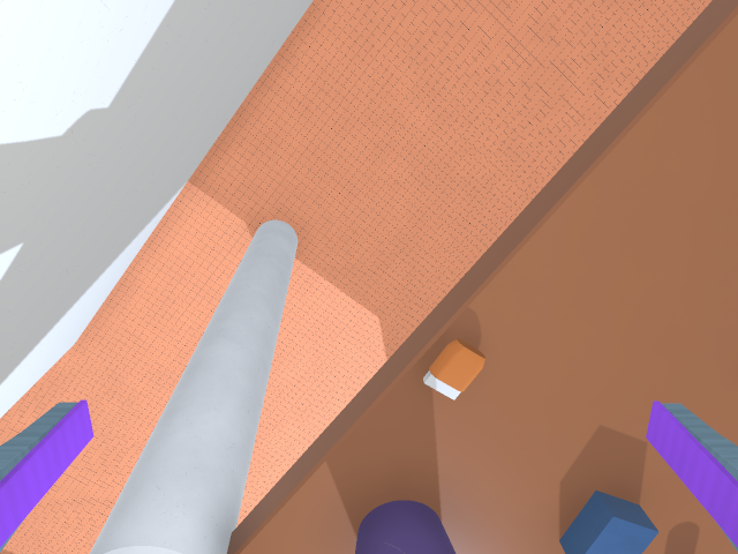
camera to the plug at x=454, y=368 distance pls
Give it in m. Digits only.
0.289
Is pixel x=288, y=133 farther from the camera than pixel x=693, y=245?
Yes
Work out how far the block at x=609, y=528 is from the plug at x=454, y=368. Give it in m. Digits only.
0.153
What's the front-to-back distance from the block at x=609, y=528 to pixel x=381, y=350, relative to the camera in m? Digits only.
0.861
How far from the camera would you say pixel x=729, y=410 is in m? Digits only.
0.326
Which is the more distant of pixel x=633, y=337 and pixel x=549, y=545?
pixel x=549, y=545
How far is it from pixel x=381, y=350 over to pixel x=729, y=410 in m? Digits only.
0.886
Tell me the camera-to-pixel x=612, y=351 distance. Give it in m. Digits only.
0.305
